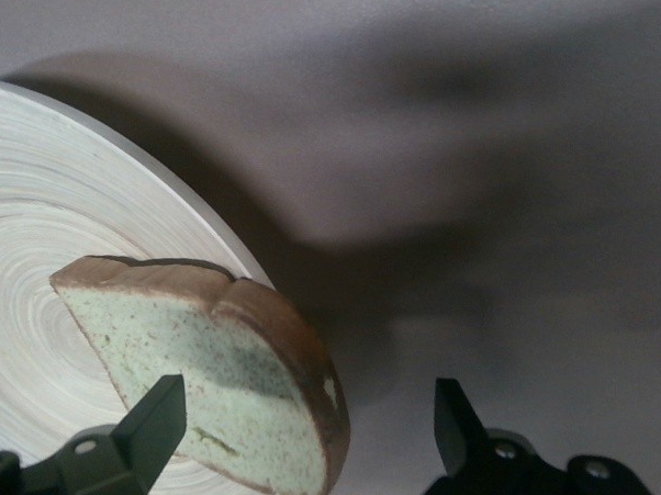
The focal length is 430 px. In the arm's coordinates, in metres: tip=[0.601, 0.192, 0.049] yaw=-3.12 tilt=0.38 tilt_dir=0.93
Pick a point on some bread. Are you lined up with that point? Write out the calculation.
Bread: pixel (265, 398)
Going straight down, the gripper lands at: (314, 387)
Gap right in the picture ≈ -0.018 m
Gap up in the picture ≈ -0.004 m
Picture right, in the arm's axes = (cos(yaw), sin(yaw)) = (cos(-3.12), sin(-3.12)) = (-1.000, -0.022)
Picture up, in the arm's axes = (-sin(yaw), cos(yaw)) = (0.022, -1.000)
Move = gap right × picture right + gap up × picture up = -0.018 × (-1.000, -0.022) + (-0.004) × (0.022, -1.000) = (0.018, 0.004) m
Target = tip + move = (0.601, 0.192) + (0.018, 0.004) = (0.619, 0.196) m
Distance to move = √(0.018² + 0.004²) = 0.018 m
Lined up (within 0.02 m)? 0.018 < 0.02, so yes
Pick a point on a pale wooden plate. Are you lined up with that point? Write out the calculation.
Pale wooden plate: pixel (74, 192)
Going straight down, the gripper lands at: (314, 387)
Gap right in the picture ≈ -0.120 m
Gap up in the picture ≈ 0.062 m
Picture right, in the arm's axes = (cos(yaw), sin(yaw)) = (cos(-3.12), sin(-3.12)) = (-1.000, -0.022)
Picture up, in the arm's axes = (-sin(yaw), cos(yaw)) = (0.022, -1.000)
Move = gap right × picture right + gap up × picture up = -0.120 × (-1.000, -0.022) + 0.062 × (0.022, -1.000) = (0.121, -0.059) m
Target = tip + move = (0.601, 0.192) + (0.121, -0.059) = (0.722, 0.133) m
Distance to move = √(0.121² + (-0.059)²) = 0.135 m
Lined up (within 0.02 m)? 0.135 ≥ 0.02, so no
